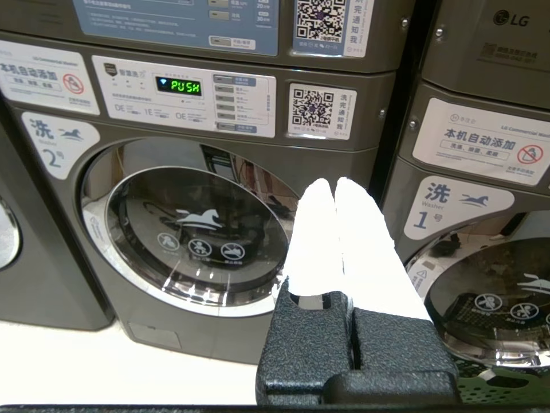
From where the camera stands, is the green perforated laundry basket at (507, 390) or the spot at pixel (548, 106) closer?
the spot at pixel (548, 106)

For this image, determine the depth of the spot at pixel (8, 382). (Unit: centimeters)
~118.6 cm

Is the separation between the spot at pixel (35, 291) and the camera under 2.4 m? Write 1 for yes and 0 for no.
1

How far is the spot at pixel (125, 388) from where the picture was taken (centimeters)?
~115.4 cm

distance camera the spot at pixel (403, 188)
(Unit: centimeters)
~61.0 cm

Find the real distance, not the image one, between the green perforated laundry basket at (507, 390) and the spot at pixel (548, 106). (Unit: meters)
~0.746 m

